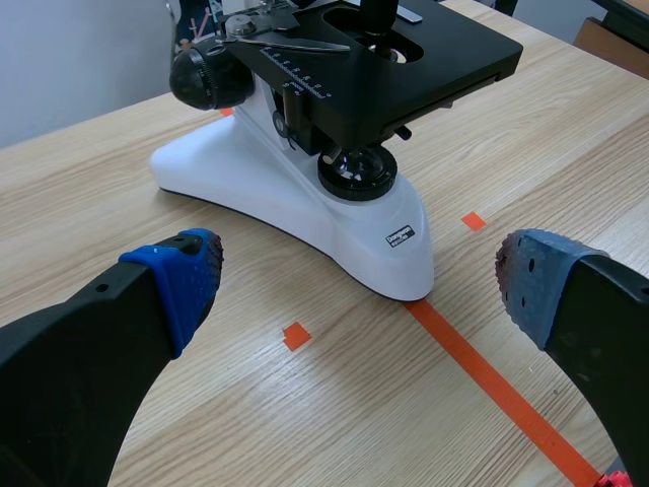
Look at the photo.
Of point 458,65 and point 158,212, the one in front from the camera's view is point 458,65.
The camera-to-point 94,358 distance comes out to 7.6 cm.
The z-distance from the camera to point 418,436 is 27.9 cm.
